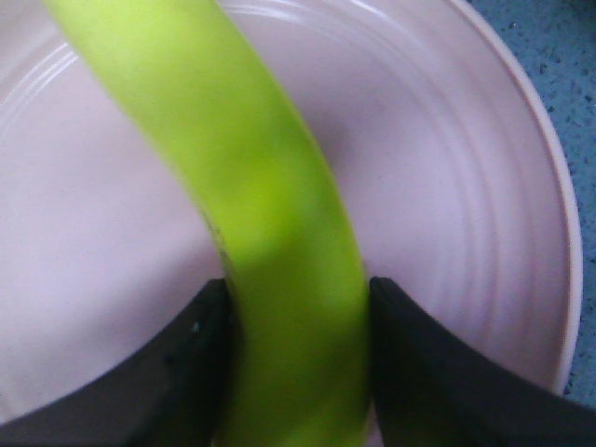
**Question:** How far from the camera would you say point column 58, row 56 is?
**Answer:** About 152 millimetres

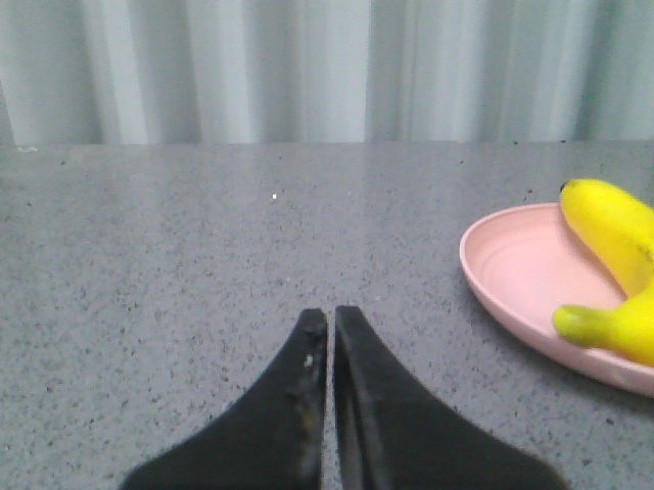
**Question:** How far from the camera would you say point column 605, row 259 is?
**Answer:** About 327 millimetres

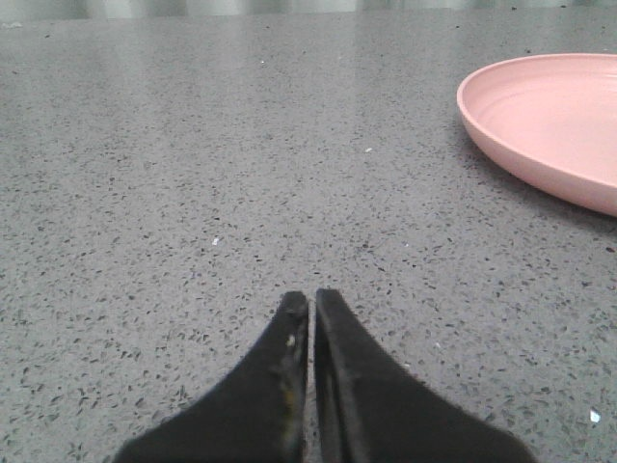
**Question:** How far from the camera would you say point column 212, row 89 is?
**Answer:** About 399 millimetres

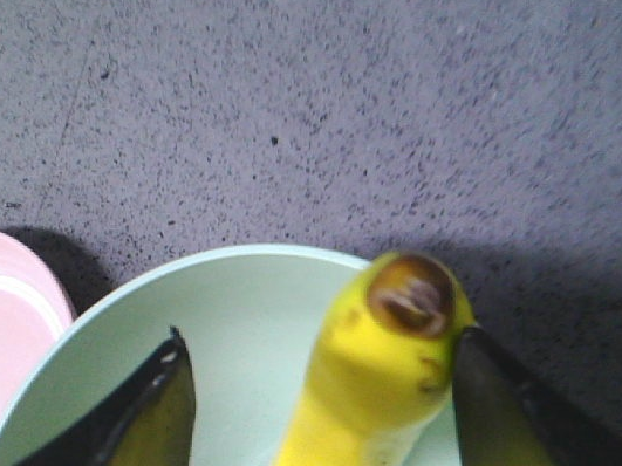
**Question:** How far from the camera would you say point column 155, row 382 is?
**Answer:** About 95 millimetres

